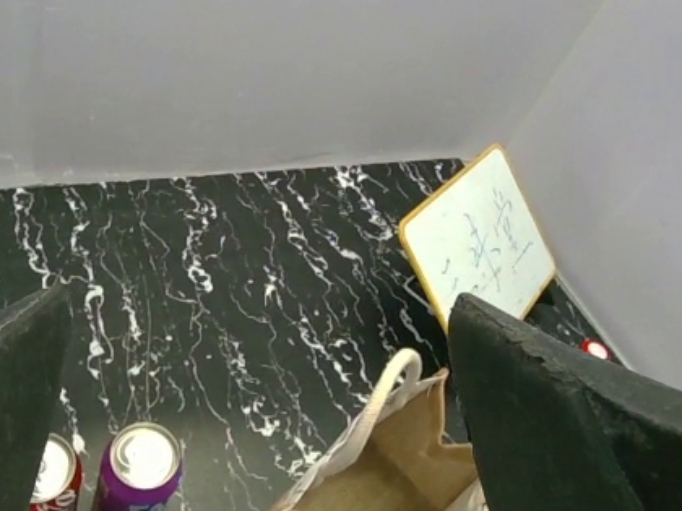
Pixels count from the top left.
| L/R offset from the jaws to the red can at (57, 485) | 5.9 inches left |
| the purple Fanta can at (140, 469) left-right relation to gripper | Left |
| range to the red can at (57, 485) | 18.1 inches |
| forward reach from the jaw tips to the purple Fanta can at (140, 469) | 3.3 inches |
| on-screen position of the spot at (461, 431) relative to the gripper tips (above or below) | Below |
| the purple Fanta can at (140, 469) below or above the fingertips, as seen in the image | Below |
